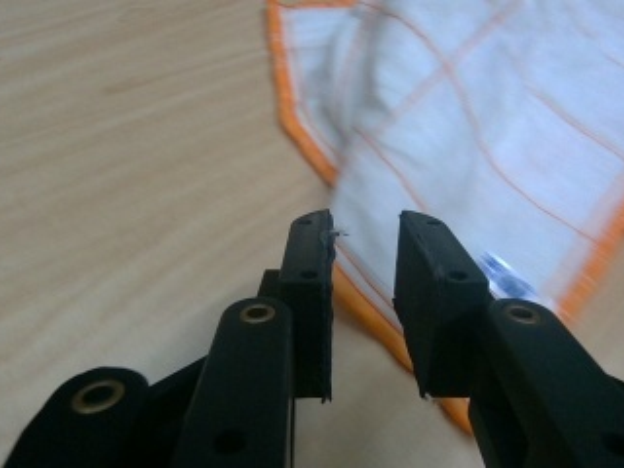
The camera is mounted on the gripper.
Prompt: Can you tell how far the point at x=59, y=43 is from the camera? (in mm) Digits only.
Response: 227

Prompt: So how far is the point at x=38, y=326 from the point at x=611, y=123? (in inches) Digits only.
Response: 9.7

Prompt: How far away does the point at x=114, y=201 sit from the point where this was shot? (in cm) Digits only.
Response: 17.0

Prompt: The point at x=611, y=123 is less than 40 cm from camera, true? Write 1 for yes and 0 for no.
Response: 1

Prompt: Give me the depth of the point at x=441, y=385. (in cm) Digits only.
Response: 7.9

